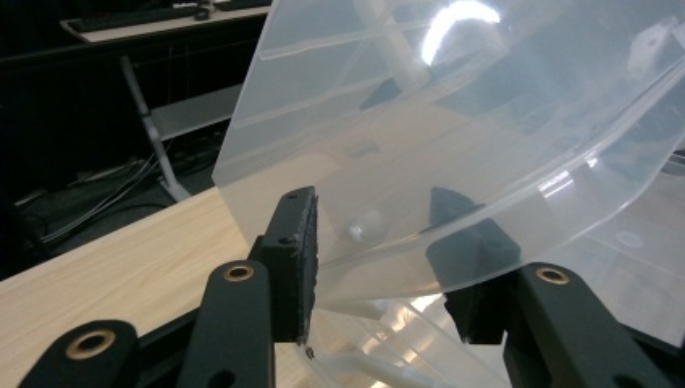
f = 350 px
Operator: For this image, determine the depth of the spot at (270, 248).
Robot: The spot at (270, 248) sits about 0.075 m away.
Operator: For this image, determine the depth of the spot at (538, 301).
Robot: The spot at (538, 301) sits about 0.063 m away.
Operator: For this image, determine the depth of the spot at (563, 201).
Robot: The spot at (563, 201) sits about 0.073 m away.
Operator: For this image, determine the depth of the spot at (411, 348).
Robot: The spot at (411, 348) sits about 0.288 m away.
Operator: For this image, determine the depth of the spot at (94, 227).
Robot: The spot at (94, 227) sits about 1.511 m away.
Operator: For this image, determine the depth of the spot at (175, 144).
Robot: The spot at (175, 144) sits about 2.000 m away.
